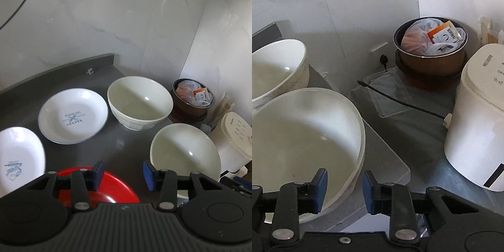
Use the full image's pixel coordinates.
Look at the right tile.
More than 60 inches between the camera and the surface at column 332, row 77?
No
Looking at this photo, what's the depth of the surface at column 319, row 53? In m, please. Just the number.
0.627
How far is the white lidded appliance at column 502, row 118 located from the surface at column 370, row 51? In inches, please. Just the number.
23.3
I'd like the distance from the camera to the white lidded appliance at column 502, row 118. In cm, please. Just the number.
27.9
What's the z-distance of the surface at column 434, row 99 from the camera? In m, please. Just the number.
0.602
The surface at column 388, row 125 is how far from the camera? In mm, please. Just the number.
580
